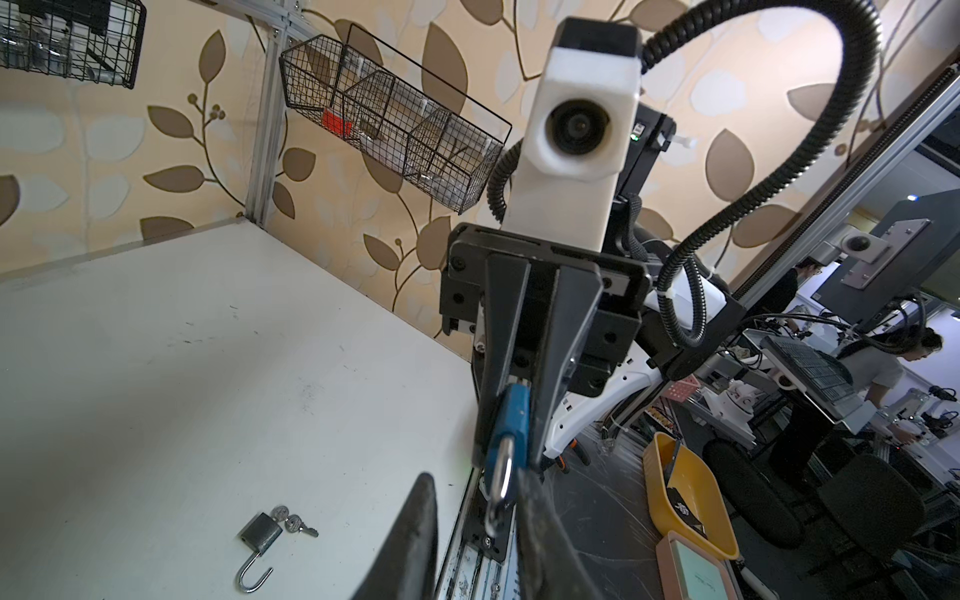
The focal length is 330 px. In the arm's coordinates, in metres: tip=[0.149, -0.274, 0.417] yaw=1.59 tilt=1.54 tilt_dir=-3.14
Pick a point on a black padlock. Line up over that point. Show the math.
Black padlock: pixel (261, 532)
Where the gripper would land: (476, 493)
Gap right in the image ≈ -0.084 m
Gap up in the image ≈ 0.159 m, ignoring height (the point only appears below the landing spot because of the viewpoint)
Image right, in the arm's axes = (cos(yaw), sin(yaw)) = (cos(1.59), sin(1.59)) = (-0.019, 1.000)
Image up, in the arm's axes = (-sin(yaw), cos(yaw)) = (-1.000, -0.019)
Move = gap right * image right + gap up * image up = -0.084 * (-0.019, 1.000) + 0.159 * (-1.000, -0.019) = (-0.157, -0.087) m
New position = tip + move = (0.149, -0.274) + (-0.157, -0.087) = (-0.008, -0.361) m
Length of the move = sqrt((-0.157)^2 + (-0.087)^2) = 0.179 m
Lined up before moving (within 0.02 m)? 0.179 >= 0.02, so no
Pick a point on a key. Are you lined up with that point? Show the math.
Key: pixel (295, 523)
Where the gripper would land: (476, 493)
Gap right in the image ≈ -0.055 m
Gap up in the image ≈ 0.178 m, ignoring height (the point only appears below the landing spot because of the viewpoint)
Image right, in the arm's axes = (cos(yaw), sin(yaw)) = (cos(1.59), sin(1.59)) = (-0.019, 1.000)
Image up, in the arm's axes = (-sin(yaw), cos(yaw)) = (-1.000, -0.019)
Move = gap right * image right + gap up * image up = -0.055 * (-0.019, 1.000) + 0.178 * (-1.000, -0.019) = (-0.177, -0.058) m
New position = tip + move = (0.149, -0.274) + (-0.177, -0.058) = (-0.028, -0.332) m
Length of the move = sqrt((-0.177)^2 + (-0.058)^2) = 0.186 m
Lined up (within 0.02 m)? 0.186 >= 0.02, so no
